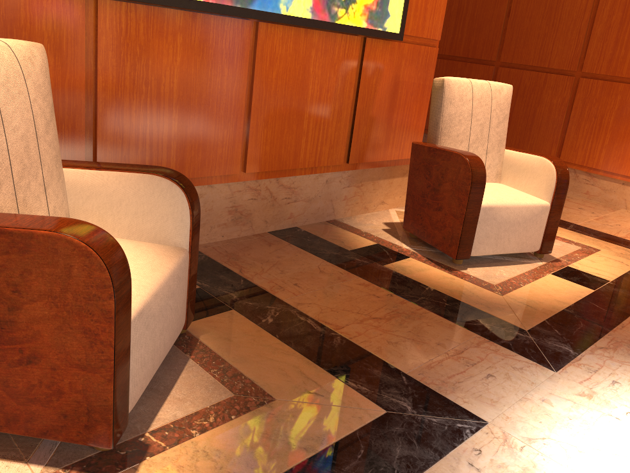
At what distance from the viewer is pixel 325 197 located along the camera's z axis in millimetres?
3503

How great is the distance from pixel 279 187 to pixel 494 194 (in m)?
1.20

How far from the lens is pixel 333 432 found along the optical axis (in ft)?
5.47

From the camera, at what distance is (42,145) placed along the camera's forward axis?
1.69m

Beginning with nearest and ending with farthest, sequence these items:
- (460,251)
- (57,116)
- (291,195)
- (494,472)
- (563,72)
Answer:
1. (494,472)
2. (57,116)
3. (460,251)
4. (291,195)
5. (563,72)

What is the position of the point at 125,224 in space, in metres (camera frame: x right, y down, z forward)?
(-0.63, -0.04, 1.90)

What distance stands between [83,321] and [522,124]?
5002mm

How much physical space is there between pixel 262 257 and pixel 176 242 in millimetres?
995

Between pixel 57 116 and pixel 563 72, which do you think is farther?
pixel 563 72

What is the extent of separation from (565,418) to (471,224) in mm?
1315

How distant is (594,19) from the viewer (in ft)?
15.9

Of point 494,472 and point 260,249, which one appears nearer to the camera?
point 494,472

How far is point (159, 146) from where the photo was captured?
8.36 feet

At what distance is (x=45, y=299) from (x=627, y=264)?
334 centimetres

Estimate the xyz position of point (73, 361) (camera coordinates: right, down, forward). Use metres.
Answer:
(-0.57, 0.29, 1.36)

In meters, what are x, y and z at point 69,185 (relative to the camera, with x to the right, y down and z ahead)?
(-0.81, -0.17, 1.87)

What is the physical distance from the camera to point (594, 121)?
16.3 ft

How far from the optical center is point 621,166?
4870 millimetres

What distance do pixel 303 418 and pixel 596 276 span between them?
88.3 inches

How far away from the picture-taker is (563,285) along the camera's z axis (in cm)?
301

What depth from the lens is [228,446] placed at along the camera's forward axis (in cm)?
156

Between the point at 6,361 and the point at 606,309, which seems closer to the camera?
the point at 6,361

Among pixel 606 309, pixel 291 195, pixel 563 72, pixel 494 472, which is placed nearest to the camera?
pixel 494 472
